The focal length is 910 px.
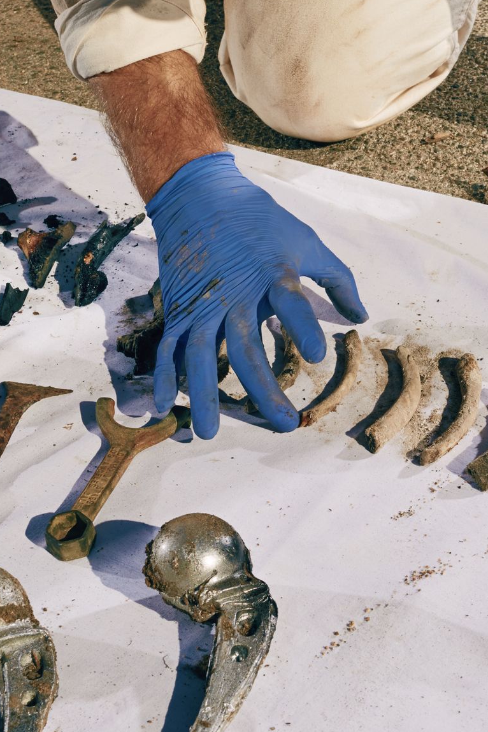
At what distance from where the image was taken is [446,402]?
256 centimetres

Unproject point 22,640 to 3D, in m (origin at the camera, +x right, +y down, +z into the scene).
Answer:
(-0.48, 0.59, 1.91)

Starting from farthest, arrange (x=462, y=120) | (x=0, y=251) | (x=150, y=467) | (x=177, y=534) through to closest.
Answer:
(x=462, y=120)
(x=0, y=251)
(x=150, y=467)
(x=177, y=534)

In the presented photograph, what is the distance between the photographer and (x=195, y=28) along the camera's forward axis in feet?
9.80

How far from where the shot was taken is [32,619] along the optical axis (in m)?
1.97

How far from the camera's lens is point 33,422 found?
2567mm

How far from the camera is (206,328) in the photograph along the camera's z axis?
2.50 meters

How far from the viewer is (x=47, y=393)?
261 cm

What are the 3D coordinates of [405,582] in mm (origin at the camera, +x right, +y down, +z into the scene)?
(381, 510, 2114)

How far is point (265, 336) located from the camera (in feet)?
9.21

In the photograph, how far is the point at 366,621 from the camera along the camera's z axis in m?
2.04

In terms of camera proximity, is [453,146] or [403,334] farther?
[453,146]

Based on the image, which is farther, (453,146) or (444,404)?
(453,146)

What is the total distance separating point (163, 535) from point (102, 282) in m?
1.14

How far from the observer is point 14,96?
3696mm

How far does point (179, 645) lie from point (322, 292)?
133cm

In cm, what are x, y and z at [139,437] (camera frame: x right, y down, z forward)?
(-28, 19, 241)

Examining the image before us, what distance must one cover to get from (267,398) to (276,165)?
4.14 feet

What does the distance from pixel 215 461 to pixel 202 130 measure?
1.04m

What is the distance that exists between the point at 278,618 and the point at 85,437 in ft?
2.59

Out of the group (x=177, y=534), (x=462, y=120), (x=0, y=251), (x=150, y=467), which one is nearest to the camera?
(x=177, y=534)

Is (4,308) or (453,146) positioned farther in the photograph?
(453,146)

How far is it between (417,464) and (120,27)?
155 cm
